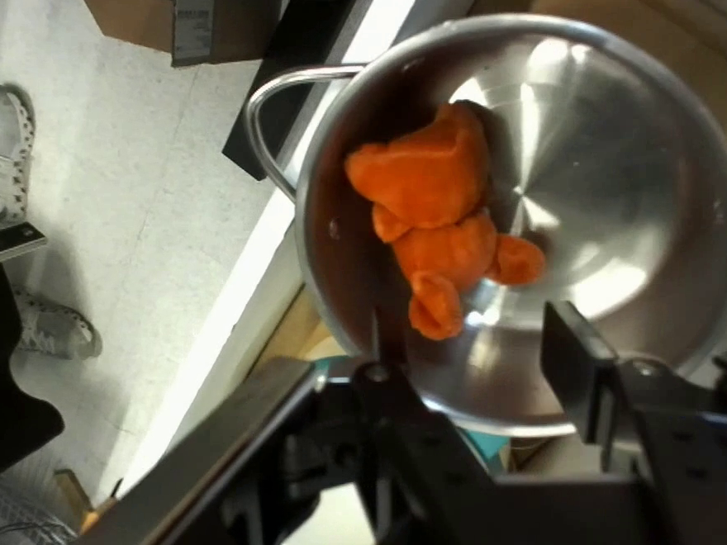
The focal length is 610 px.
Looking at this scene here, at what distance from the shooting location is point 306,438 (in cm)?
11.2

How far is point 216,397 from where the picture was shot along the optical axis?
12.50 inches

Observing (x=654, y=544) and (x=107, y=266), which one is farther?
(x=107, y=266)

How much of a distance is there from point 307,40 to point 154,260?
0.490 metres

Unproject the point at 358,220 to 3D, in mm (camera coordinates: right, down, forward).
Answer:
(-2, -19, 224)

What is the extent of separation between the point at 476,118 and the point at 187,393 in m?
0.180

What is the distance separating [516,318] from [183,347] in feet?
3.147

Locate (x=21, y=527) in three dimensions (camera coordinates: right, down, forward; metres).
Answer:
(-0.733, 0.547, 1.317)

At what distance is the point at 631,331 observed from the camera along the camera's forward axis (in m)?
0.192

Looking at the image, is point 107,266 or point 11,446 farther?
point 11,446

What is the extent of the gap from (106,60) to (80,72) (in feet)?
0.197

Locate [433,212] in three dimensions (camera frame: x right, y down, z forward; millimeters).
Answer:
(23, -20, 202)

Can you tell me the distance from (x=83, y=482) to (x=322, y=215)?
141.9cm

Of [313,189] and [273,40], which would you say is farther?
[273,40]

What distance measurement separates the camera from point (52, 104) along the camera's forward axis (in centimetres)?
102.0

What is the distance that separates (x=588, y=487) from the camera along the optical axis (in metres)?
0.086

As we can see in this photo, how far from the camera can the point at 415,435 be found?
0.095 m

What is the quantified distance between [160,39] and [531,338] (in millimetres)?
621

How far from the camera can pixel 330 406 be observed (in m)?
0.121

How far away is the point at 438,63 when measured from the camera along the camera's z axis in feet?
0.575

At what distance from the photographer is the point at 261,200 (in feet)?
3.021

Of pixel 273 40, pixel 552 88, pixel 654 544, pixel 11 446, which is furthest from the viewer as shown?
pixel 11 446

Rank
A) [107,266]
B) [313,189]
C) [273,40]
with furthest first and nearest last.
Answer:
1. [107,266]
2. [273,40]
3. [313,189]
